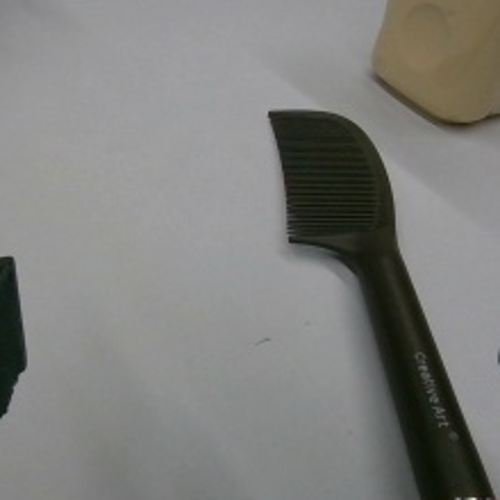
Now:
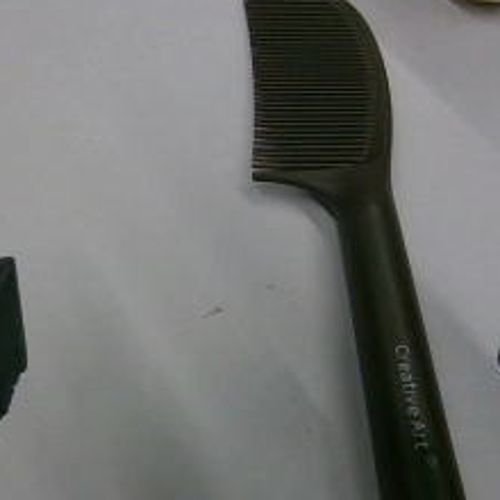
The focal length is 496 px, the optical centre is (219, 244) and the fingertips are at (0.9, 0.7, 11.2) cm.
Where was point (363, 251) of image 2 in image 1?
[381, 290]
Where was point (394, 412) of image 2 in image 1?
[417, 400]
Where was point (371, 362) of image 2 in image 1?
[395, 367]
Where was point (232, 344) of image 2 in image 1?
[280, 365]
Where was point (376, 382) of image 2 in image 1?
[401, 383]
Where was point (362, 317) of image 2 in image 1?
[385, 337]
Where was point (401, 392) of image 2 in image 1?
[422, 386]
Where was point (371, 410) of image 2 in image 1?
[399, 405]
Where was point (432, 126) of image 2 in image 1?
[426, 208]
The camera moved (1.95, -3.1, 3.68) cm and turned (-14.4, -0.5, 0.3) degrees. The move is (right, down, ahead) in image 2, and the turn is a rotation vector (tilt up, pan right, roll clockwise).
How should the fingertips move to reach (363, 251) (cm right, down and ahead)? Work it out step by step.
Match in image 1: (381, 290)
Lens distortion: small
Corrected for the turn = (381, 290) rotated by (14.4, 0.5, -0.3) degrees = (387, 164)
Disparity in y = 164 - 251 = -87 px
Pixels from centre = 164 - 244 = -80 px
Depth = (focal length * move down - pixels from centre * move ahead) / disparity = (496 * (-3.1) - (-80) * 3.68) / (-87) = (-1537.6 - (-294.4)) / (-87) = -1243.2 / (-87) = 14.3 cm
Right of the camera = (x - centre x) * depth / focal length = (363 - 219) * 14.3 / 496 = 4.2 cm
Down from the camera = (y - centre y) * depth / focal length = (251 - 244) * 14.3 / 496 = 0.2 cm
Offset = (right, down, depth) - fingertips = (4.2, 0.2, 14.3) - (0.9, 0.7, 11.2) = (3.3, -0.5, 3.1) cm
Is that point where the fingertips would close? no
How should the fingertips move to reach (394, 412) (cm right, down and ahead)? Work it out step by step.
Match in image 1: (417, 400)
Lens distortion: small
Corrected for the turn = (417, 400) rotated by (14.4, 0.5, -0.3) degrees = (414, 270)
Disparity in y = 270 - 412 = -142 px
Pixels from centre = 270 - 244 = 26 px
Depth = (focal length * move down - pixels from centre * move ahead) / disparity = (496 * (-3.1) - 26 * 3.68) / (-142) = (-1537.6 - 95.68) / (-142) = -1633.28 / (-142) = 11.5 cm
Right of the camera = (x - centre x) * depth / focal length = (394 - 219) * 11.5 / 496 = 4.1 cm
Down from the camera = (y - centre y) * depth / focal length = (412 - 244) * 11.5 / 496 = 3.9 cm
Offset = (right, down, depth) - fingertips = (4.1, 3.9, 11.5) - (0.9, 0.7, 11.2) = (3.2, 3.2, 0.3) cm
Is that point where the fingertips would close? no
